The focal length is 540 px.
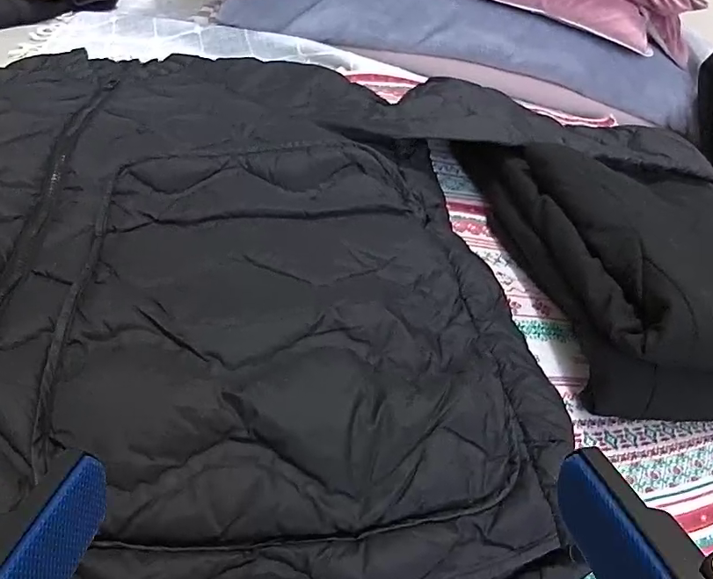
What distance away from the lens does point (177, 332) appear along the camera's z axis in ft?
0.742

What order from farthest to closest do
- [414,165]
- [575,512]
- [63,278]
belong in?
1. [414,165]
2. [63,278]
3. [575,512]

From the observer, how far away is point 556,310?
1.249 feet

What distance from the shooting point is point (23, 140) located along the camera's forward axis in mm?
329

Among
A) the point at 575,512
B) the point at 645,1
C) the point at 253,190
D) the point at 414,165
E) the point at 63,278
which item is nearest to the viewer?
the point at 575,512

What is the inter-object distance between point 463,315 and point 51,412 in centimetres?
21.6

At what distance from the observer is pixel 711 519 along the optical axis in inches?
10.08

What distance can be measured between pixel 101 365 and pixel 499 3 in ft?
2.473

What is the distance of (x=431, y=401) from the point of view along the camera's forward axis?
0.240 m

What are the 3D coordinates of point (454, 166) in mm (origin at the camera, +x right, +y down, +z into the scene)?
(97, -120, 515)

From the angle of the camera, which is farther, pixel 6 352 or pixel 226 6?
pixel 226 6

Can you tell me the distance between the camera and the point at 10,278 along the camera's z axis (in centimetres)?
25.0

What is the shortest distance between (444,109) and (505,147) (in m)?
0.073

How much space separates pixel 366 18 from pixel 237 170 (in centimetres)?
49.2

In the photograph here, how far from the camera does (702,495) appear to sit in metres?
0.269

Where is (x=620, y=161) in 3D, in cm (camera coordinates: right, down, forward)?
(25.2, -12.2, 46.4)

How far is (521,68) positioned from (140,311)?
71.1cm

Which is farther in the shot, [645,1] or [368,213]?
[645,1]

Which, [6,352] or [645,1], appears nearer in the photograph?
[6,352]

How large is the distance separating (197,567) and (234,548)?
0.016 metres

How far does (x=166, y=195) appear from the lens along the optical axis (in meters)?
0.314

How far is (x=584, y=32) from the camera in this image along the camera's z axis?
718 mm

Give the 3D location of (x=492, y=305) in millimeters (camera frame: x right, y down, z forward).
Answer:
(81, 9, 315)
